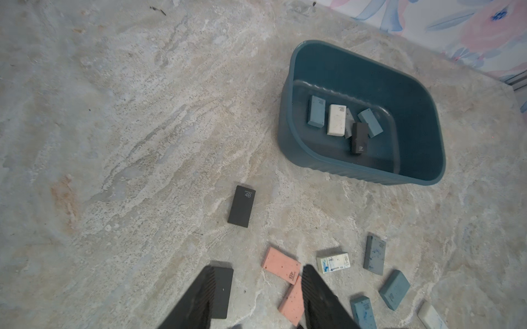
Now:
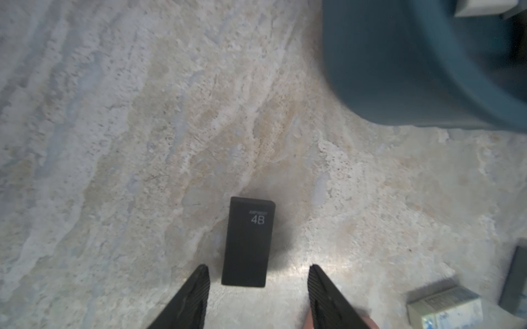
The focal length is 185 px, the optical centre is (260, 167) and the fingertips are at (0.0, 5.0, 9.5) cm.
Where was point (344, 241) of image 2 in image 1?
[285, 217]
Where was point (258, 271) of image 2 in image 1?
[244, 220]
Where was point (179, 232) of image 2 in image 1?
[210, 198]
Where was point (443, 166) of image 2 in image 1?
[328, 190]
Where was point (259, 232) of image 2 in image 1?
[248, 201]
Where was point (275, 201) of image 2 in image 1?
[255, 190]
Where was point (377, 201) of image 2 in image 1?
[300, 201]
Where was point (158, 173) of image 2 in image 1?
[207, 171]
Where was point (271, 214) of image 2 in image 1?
[253, 195]
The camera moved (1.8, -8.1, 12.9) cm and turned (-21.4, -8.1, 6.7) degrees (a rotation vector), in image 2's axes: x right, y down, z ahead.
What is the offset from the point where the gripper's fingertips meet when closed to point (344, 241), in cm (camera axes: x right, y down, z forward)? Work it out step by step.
In image 1: (285, 217)
Lens distortion: small
Without the rotation = (285, 217) rotated by (21.4, 8.1, -6.7) degrees = (313, 142)
Shift in y = 142 - 241 = -99 px
Pixels from centre = 142 - 167 = -25 px
Depth = (focal length * move down - pixels from centre * move ahead) / shift = (185 * (-8.1) - (-25) * 12.9) / (-99) = (-1498.5 - (-322.5)) / (-99) = -1176 / (-99) = 11.9 cm
Right of the camera ~ 5.4 cm
Down from the camera ~ 4.5 cm
Offset = (right, down, depth) - fingertips = (5.4, 4.5, 11.9) - (0.0, 5.0, 9.5) = (5.4, -0.5, 2.4) cm
Between the fingers? no
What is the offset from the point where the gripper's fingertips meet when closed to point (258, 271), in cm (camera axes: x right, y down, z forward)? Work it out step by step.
In image 1: (244, 220)
Lens distortion: small
Without the rotation = (244, 220) rotated by (21.4, 8.1, -6.7) degrees = (273, 149)
Shift in y = 149 - 271 = -122 px
Pixels from centre = 149 - 167 = -18 px
Depth = (focal length * move down - pixels from centre * move ahead) / shift = (185 * (-8.1) - (-18) * 12.9) / (-122) = (-1498.5 - (-232.2)) / (-122) = -1266.3 / (-122) = 10.4 cm
Right of the camera ~ -0.1 cm
Down from the camera ~ 5.5 cm
Offset = (right, down, depth) - fingertips = (-0.1, 5.5, 10.4) - (0.0, 5.0, 9.5) = (-0.1, 0.5, 0.9) cm
Between the fingers? maybe
